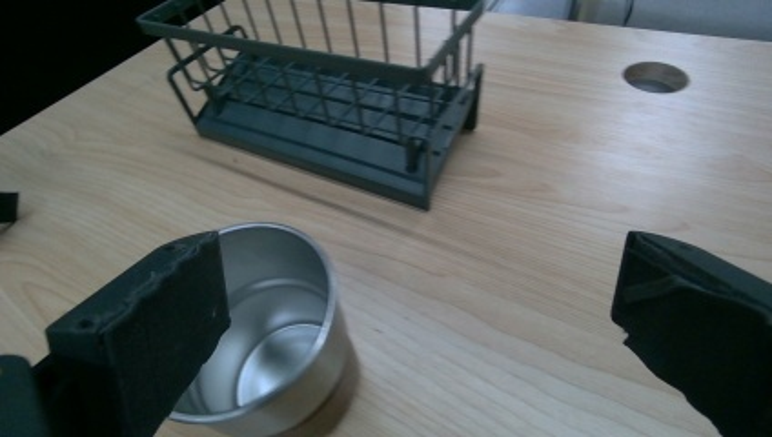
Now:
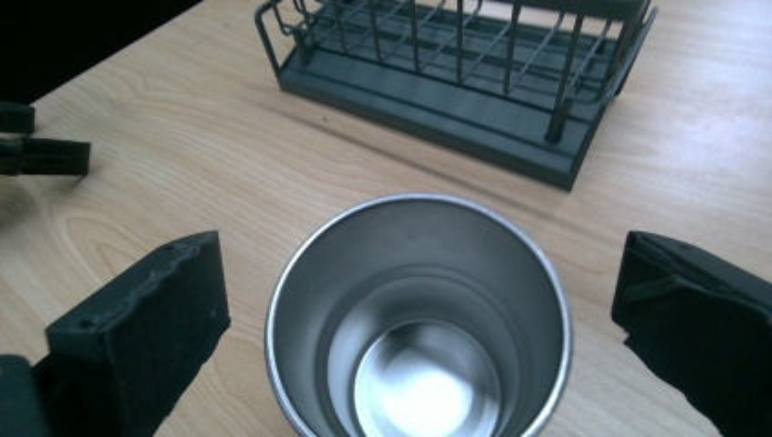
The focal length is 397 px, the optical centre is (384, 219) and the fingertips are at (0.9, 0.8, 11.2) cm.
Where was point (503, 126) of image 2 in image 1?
[375, 160]
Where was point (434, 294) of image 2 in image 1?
[300, 302]
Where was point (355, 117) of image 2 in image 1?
[261, 157]
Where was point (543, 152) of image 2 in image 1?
[404, 179]
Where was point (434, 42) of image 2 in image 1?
[316, 94]
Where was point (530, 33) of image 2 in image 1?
[396, 83]
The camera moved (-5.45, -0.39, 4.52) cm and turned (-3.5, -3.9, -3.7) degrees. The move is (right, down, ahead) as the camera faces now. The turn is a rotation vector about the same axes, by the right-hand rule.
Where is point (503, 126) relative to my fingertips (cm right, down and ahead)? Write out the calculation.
Same point in image 1: (375, 160)
Lens distortion: small
Without the rotation = (375, 160) rotated by (3.5, 3.9, 3.7) degrees = (407, 135)
Shift in x = 407 - 503 = -96 px
Pixels from centre = 407 - 384 = 23 px
Depth = (focal length · move right - pixels from centre · move ahead) / shift = (397 · (-5.45) - 23 · 4.52) / (-96) = (-2163.65 - 103.96) / (-96) = -2267.61 / (-96) = 23.6 cm
Right of the camera = (x - centre x) · depth / focal length = (503 - 384) · 23.6 / 397 = 7.1 cm
Down from the camera = (y - centre y) · depth / focal length = (126 - 219) · 23.6 / 397 = -5.5 cm
From the fingertips = (right, down, depth) - fingertips = (7.1, -5.5, 23.6) - (0.9, 0.8, 11.2) = (6.2, -6.3, 12.4) cm
Between the fingers? no
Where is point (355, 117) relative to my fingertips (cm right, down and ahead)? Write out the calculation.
Same point in image 1: (261, 157)
Lens distortion: small
Without the rotation = (261, 157) rotated by (3.5, 3.9, 3.7) degrees = (294, 126)
Shift in x = 294 - 355 = -61 px
Pixels from centre = 294 - 384 = -90 px
Depth = (focal length · move right - pixels from centre · move ahead) / shift = (397 · (-5.45) - (-90) · 4.52) / (-61) = (-2163.65 - (-406.8)) / (-61) = -1756.85 / (-61) = 28.8 cm
Right of the camera = (x - centre x) · depth / focal length = (355 - 384) · 28.8 / 397 = -2.1 cm
Down from the camera = (y - centre y) · depth / focal length = (117 - 219) · 28.8 / 397 = -7.4 cm
From the fingertips = (right, down, depth) - fingertips = (-2.1, -7.4, 28.8) - (0.9, 0.8, 11.2) = (-3.0, -8.2, 17.6) cm
Between the fingers? no
